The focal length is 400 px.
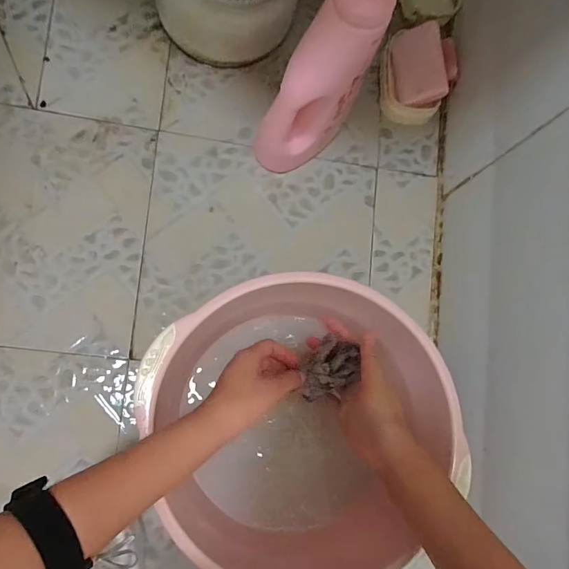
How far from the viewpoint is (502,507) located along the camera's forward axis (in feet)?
1.250

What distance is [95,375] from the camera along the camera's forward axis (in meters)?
0.443

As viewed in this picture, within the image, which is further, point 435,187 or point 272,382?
point 435,187

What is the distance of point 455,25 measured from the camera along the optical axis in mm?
640

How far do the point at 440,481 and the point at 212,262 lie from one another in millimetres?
346

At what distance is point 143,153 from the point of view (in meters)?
0.523

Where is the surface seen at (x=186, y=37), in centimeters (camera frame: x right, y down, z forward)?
(-12.5, -29.9, 53.1)

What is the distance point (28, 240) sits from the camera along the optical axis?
18.24 inches

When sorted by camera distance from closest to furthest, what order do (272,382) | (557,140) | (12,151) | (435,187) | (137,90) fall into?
(272,382), (557,140), (12,151), (137,90), (435,187)

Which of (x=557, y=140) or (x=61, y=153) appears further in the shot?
(x=61, y=153)

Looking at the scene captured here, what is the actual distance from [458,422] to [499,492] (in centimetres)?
8.2

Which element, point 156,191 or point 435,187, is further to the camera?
point 435,187

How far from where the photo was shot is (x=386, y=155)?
602 millimetres

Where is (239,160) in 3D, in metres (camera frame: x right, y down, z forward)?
(-0.063, -0.158, 0.549)

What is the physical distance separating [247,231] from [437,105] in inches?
12.53

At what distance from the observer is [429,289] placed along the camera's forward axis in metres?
0.564

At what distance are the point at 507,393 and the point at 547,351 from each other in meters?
0.062

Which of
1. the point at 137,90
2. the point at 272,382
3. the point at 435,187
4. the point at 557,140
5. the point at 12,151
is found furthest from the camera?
the point at 435,187

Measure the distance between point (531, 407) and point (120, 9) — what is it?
0.675 m

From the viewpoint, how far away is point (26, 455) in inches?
15.74

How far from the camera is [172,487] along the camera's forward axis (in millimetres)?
277

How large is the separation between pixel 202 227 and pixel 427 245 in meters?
0.307

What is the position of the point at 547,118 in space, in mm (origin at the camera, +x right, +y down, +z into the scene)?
(255, -157, 443)
